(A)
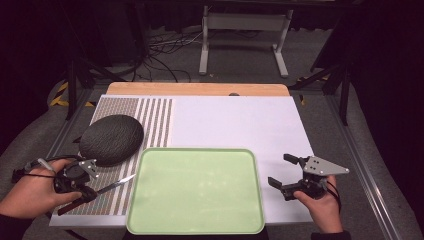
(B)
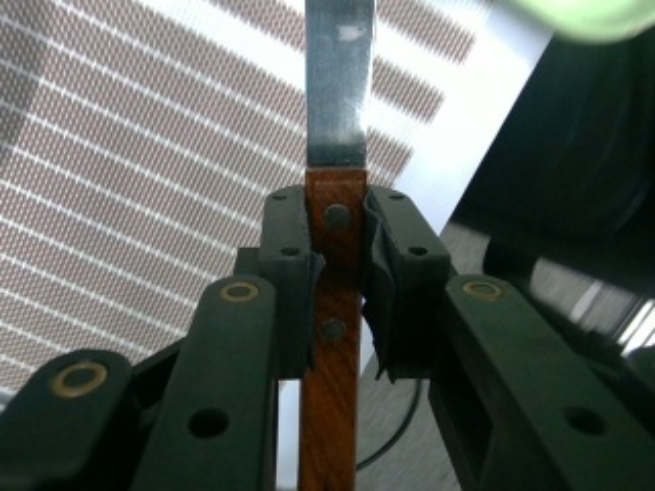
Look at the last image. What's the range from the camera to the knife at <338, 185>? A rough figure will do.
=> Approximately 4 inches
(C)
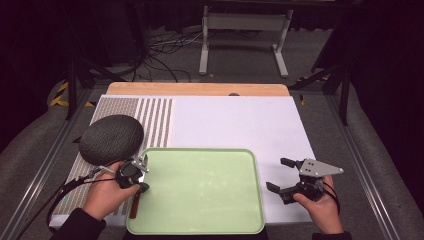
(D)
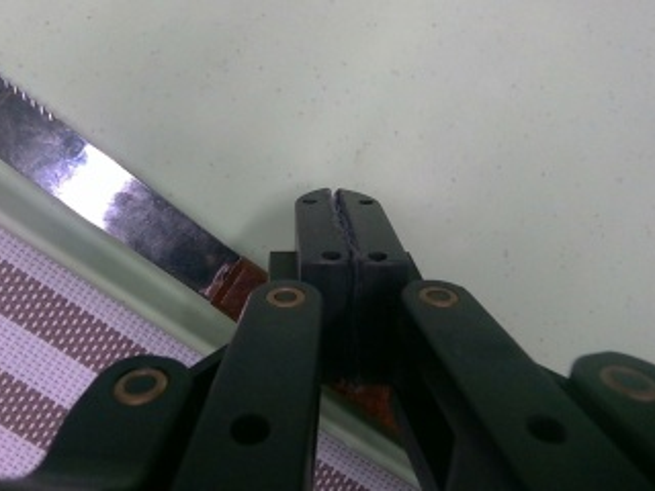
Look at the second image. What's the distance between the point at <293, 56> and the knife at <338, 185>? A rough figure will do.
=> Approximately 3 inches
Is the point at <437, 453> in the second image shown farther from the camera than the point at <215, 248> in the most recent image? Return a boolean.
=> True
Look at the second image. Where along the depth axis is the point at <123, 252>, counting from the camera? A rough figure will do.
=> Approximately 6 inches
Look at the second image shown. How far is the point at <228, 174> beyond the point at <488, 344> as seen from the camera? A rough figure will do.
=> Approximately 4 inches
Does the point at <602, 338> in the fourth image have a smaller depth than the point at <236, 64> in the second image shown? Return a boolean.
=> True
